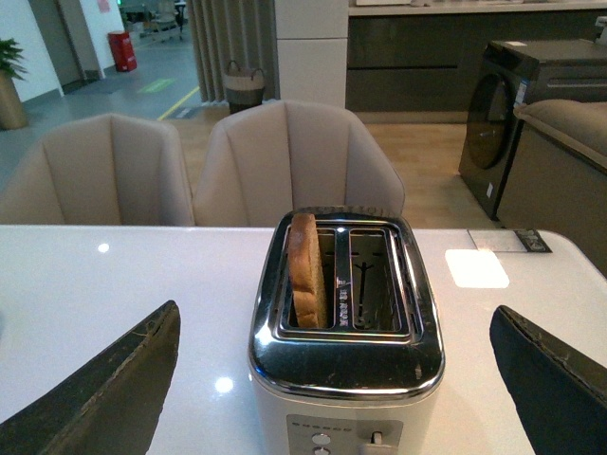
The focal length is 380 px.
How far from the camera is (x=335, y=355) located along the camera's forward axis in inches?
10.88

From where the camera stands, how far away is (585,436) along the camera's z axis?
71mm

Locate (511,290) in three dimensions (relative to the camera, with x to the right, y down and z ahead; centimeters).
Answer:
(33.4, 9.4, 60.1)

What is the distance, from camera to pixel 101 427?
6.7 cm

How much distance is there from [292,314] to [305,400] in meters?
0.08

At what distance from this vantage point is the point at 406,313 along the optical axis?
0.31 m

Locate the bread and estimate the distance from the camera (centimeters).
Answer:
(305, 271), 30.8 centimeters

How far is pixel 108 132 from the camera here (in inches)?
34.73

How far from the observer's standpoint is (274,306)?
0.32 meters

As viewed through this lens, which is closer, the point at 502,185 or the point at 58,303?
the point at 58,303

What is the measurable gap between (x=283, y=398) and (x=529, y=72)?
2.01 metres

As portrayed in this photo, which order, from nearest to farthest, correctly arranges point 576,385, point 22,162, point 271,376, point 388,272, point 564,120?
point 576,385 < point 271,376 < point 388,272 < point 22,162 < point 564,120

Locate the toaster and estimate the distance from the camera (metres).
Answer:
(345,385), 0.258 metres

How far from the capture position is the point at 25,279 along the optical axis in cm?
64.9

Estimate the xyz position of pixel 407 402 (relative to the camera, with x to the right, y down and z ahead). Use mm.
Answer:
(71, 117, 257)

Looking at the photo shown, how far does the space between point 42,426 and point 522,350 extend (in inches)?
3.81

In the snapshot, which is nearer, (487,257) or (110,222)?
(487,257)

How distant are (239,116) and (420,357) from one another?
75.0 cm

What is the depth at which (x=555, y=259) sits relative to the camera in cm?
66.4
